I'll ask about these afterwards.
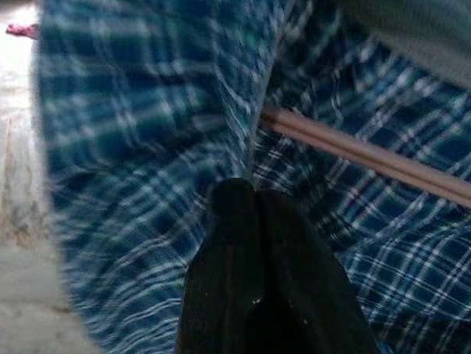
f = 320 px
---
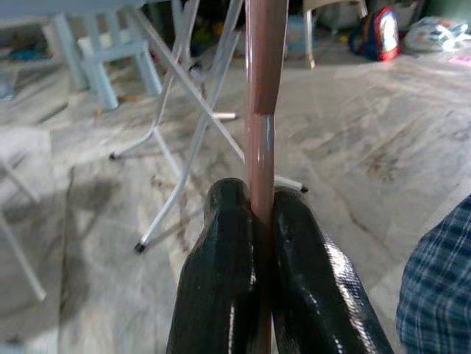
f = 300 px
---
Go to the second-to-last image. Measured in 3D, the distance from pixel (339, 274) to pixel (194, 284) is 28 mm.
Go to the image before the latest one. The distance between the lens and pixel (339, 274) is 62 mm.
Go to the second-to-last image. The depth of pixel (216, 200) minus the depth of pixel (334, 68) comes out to -36 mm.
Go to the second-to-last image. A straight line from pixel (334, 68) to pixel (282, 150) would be 36 mm long.
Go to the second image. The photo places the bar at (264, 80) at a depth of 74 mm.
